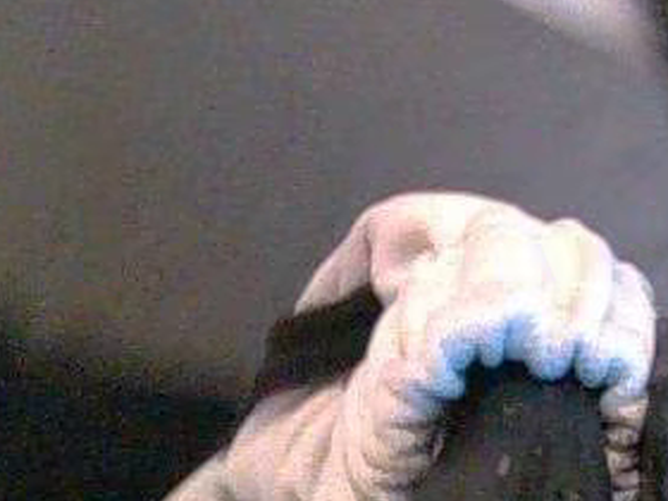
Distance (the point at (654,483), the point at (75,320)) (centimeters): 26
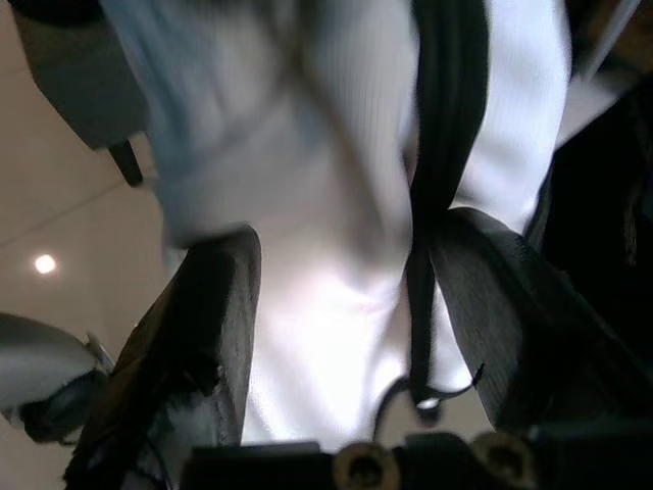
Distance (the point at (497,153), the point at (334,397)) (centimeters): 9
